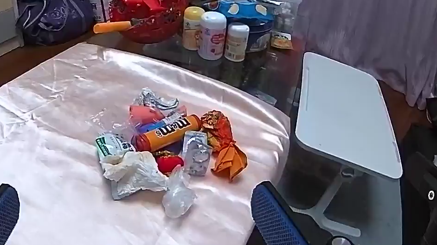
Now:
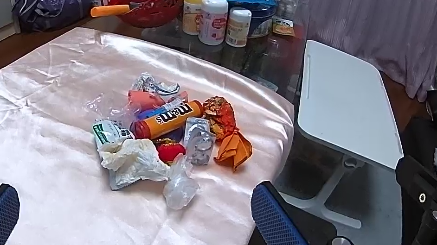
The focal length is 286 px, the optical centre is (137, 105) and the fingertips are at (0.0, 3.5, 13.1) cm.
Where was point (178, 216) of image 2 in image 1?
[176, 225]
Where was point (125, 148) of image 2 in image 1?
[127, 160]
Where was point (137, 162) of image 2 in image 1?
[137, 173]
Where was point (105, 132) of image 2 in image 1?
[107, 145]
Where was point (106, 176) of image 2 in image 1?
[108, 187]
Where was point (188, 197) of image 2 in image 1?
[186, 206]
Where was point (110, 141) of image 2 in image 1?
[112, 154]
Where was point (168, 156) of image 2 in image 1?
[167, 167]
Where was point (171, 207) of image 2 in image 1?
[170, 216]
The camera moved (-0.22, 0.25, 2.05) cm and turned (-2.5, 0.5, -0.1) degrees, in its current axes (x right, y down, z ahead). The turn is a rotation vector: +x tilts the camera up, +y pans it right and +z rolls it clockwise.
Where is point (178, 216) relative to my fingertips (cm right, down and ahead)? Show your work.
Same point in image 1: (176, 225)
Lens distortion: too large to triangulate
Estimated depth ~ 30.3 cm
Right of the camera ~ 4.6 cm
Down from the camera ~ 12.6 cm
From the fingertips = (right, down, depth) - fingertips = (4.6, 12.6, 30.3) - (0.0, 3.5, 13.1) = (4.6, 9.1, 17.2) cm
Would the fingertips close on that exact spot? no
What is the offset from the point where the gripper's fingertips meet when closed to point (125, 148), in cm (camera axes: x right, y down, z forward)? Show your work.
Same point in image 1: (127, 160)
Lens distortion: small
With the camera's turn undone = (127, 160) rotated by (2.5, -0.5, 0.1) degrees = (124, 147)
Disparity in x = 124 - 125 = -1 px, too small to triangulate
Estimated depth ~ 31.7 cm
Right of the camera = (x - centre x) * depth / focal length = (125 - 137) * 31.7 / 286 = -1.3 cm
Down from the camera = (y - centre y) * depth / focal length = (148 - 105) * 31.7 / 286 = 4.8 cm
From the fingertips = (right, down, depth) - fingertips = (-1.3, 4.8, 31.7) - (0.0, 3.5, 13.1) = (-1.3, 1.3, 18.6) cm
Would the fingertips close on that exact spot? no
